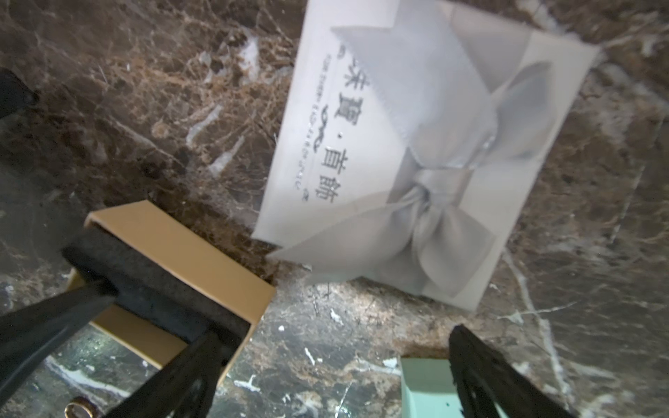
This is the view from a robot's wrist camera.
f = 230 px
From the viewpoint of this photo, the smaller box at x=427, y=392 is 0.10 m away.
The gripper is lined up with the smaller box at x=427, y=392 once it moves 0.04 m to the right and 0.03 m down.
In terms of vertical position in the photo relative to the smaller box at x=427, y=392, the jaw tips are further up.
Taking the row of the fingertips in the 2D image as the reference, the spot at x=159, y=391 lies below it.
